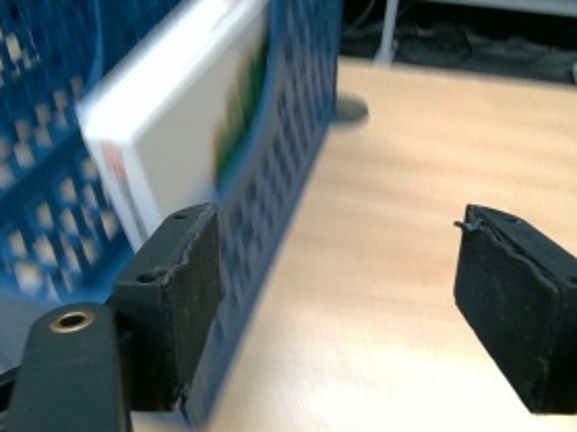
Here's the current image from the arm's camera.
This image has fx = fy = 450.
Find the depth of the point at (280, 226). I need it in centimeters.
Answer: About 25.5 centimeters.
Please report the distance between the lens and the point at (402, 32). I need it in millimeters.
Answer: The point at (402, 32) sits about 1852 millimeters away.
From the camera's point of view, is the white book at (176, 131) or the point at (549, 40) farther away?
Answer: The point at (549, 40) sits farther back.
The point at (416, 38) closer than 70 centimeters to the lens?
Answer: nope
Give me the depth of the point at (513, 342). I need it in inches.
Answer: Depth: 3.1 inches.
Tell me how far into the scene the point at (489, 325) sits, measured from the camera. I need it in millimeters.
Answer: The depth is 88 millimeters.
